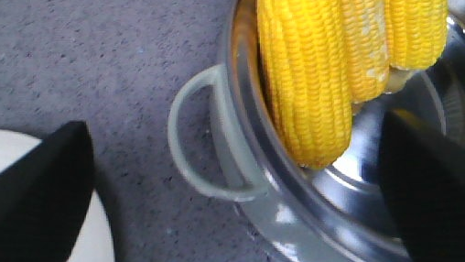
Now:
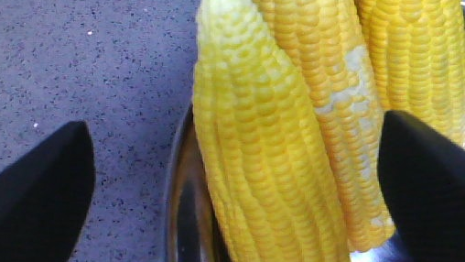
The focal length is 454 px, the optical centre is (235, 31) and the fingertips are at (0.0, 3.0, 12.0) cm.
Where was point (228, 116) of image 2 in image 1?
out of view
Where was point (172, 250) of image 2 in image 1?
[232, 50]
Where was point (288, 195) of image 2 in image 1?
[312, 12]
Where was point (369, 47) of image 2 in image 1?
out of view
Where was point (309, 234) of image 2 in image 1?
[323, 46]
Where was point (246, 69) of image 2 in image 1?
out of view
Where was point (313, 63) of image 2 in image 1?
out of view
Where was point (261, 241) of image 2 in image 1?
[291, 46]
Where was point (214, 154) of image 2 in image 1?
out of view
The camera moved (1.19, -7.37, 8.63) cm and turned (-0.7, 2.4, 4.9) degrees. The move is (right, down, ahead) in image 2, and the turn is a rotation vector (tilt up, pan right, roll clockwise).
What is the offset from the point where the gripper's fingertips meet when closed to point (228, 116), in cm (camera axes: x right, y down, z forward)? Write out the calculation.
In image 1: out of view, so can't triangulate
Depth by eye ~ 15.0 cm
Right of the camera = (x - centre x) * depth / focal length = (228 - 235) * 15.0 / 454 = -0.2 cm
Down from the camera = (y - centre y) * depth / focal length = (116 - 31) * 15.0 / 454 = 2.8 cm
Offset = (right, down, depth) - fingertips = (-0.2, 2.8, 15.0) - (0.0, 3.0, 12.0) = (-0.2, -0.2, 3.0) cm
Is that point where the fingertips would close? no
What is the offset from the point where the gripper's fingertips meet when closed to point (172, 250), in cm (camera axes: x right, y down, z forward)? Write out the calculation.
In image 1: (232, 50)
Lens distortion: small
Without the rotation = (232, 50) rotated by (0.7, -2.4, -4.9) degrees = (214, 45)
Disparity in y = 45 - 250 = -205 px
Pixels from centre = 45 - 31 = 14 px
Depth = (focal length * move down - pixels from centre * move ahead) / disparity = (454 * (-7.37) - 14 * 8.63) / (-205) = (-3345.98 - 120.82) / (-205) = -3466.8 / (-205) = 16.9 cm
Right of the camera = (x - centre x) * depth / focal length = (172 - 235) * 16.9 / 454 = -2.3 cm
Down from the camera = (y - centre y) * depth / focal length = (250 - 31) * 16.9 / 454 = 8.2 cm
Offset = (right, down, depth) - fingertips = (-2.3, 8.2, 16.9) - (0.0, 3.0, 12.0) = (-2.3, 5.2, 4.9) cm
Is that point where the fingertips would close? no
